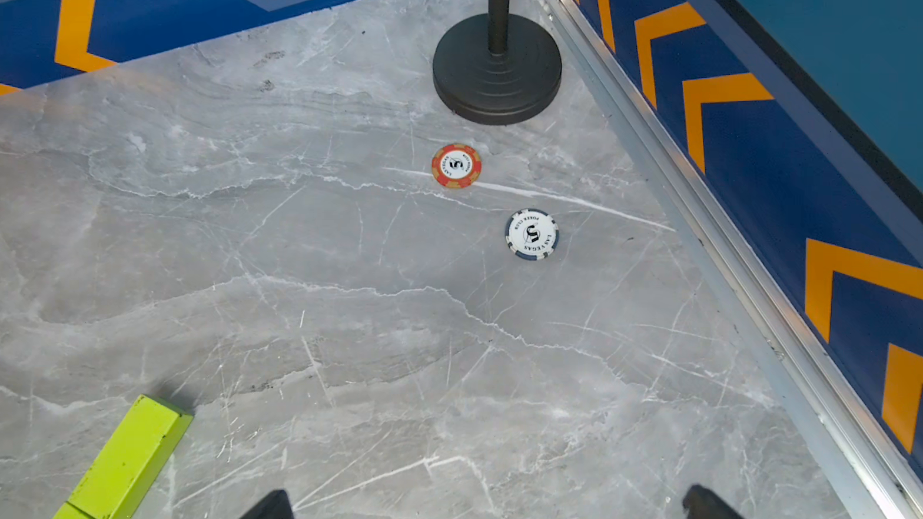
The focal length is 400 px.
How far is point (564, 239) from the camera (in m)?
0.298
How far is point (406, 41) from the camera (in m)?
0.383
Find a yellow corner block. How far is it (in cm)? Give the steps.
Position in the image: (112, 489)
Endpoints: (106, 444), (156, 475)
Span in pixels = √((156 − 106)² + (475 − 444)²) = 59 px
True span ≈ 3.3 cm
Depth = focal length × true span ÷ span in pixels = 400 × 3.3 ÷ 59 = 22.4 cm
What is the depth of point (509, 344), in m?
0.269
